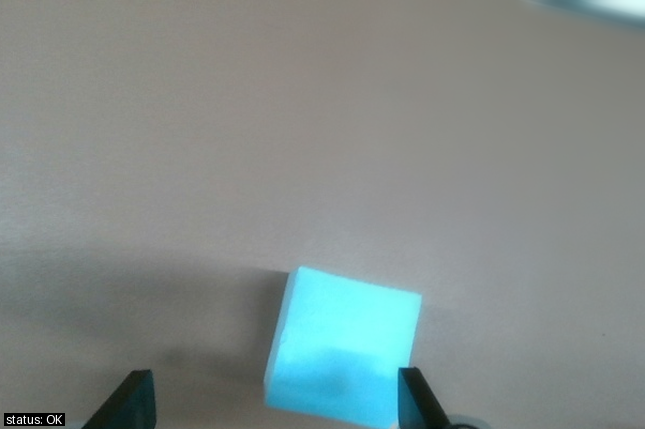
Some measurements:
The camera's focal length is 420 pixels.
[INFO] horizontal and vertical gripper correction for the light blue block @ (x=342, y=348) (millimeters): 28 right and 2 up
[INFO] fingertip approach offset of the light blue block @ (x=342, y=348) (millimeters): 21
